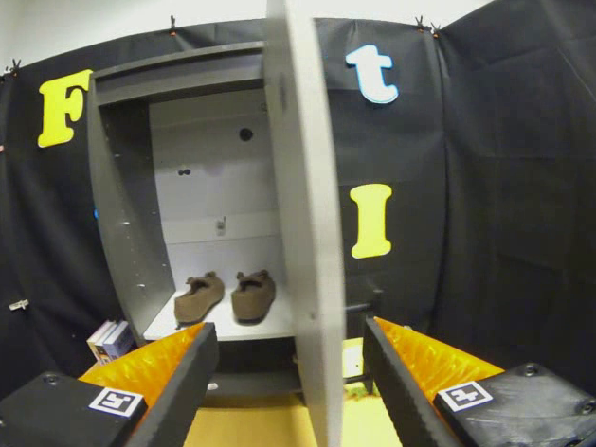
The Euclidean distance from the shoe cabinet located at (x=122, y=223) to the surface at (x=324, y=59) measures 33 in.
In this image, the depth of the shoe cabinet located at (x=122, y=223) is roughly 22 in.
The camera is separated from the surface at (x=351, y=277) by 41 in.
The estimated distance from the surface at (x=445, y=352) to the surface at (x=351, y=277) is 38 in.
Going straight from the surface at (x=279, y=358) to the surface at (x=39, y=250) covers 36 in.
